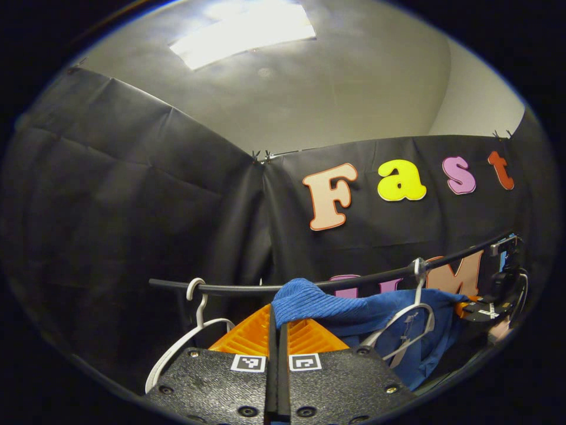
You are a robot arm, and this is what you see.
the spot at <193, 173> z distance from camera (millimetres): 599
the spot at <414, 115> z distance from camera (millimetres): 861
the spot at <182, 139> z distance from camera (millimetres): 575
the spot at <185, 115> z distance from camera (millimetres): 598
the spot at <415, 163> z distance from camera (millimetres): 682
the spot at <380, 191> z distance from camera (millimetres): 727
